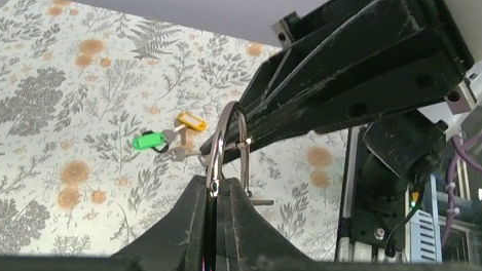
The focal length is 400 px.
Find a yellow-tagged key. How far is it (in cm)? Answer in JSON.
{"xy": [187, 119], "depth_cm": 62.8}
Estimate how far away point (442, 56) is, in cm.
17.4
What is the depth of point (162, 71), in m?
0.704
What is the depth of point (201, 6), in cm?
80.9
